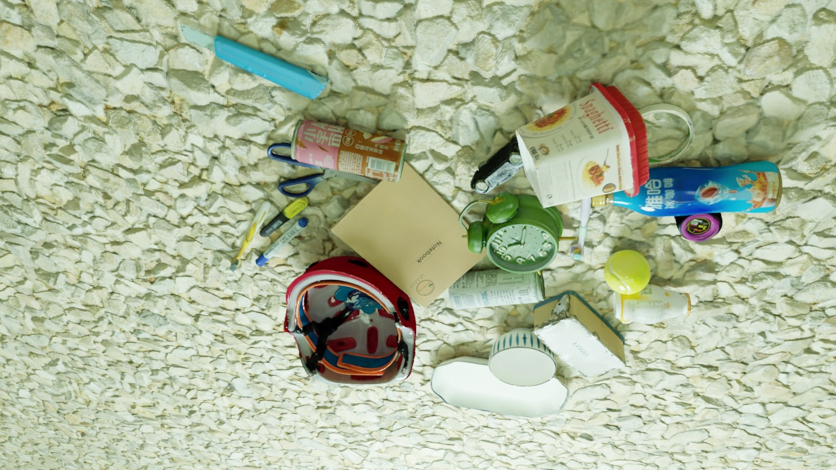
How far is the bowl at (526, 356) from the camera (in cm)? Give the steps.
Edges: (488, 362), (555, 362)
True span ~ 11.8 cm
Apparent span = 555 - 488 = 67 px
Focal length ~ 600 px
Depth = focal length * true span / apparent span = 600 * 11.8 / 67 = 105.7 cm
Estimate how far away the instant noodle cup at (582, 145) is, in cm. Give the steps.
Edges: (518, 145), (647, 145)
True span ~ 15.1 cm
Apparent span = 647 - 518 = 129 px
Depth = focal length * true span / apparent span = 600 * 15.1 / 129 = 70.2 cm
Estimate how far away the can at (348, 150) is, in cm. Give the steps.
Edges: (292, 139), (404, 162)
True span ~ 15.2 cm
Apparent span = sqrt((404 - 292)**2 + (162 - 139)**2) = 114 px
Depth = focal length * true span / apparent span = 600 * 15.2 / 114 = 80.0 cm
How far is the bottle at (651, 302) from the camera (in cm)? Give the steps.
Edges: (614, 312), (689, 296)
True span ~ 11.8 cm
Apparent span = sqrt((689 - 614)**2 + (312 - 296)**2) = 77 px
Depth = focal length * true span / apparent span = 600 * 11.8 / 77 = 91.9 cm
